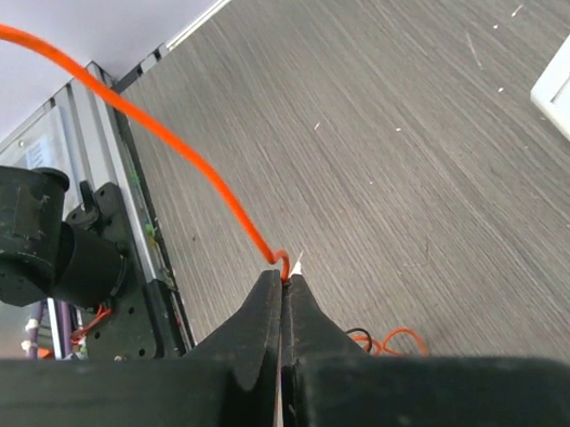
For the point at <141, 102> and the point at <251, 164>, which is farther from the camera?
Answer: The point at <141, 102>
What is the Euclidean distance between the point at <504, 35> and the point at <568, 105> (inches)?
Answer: 4.2 inches
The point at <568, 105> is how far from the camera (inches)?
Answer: 10.0 inches
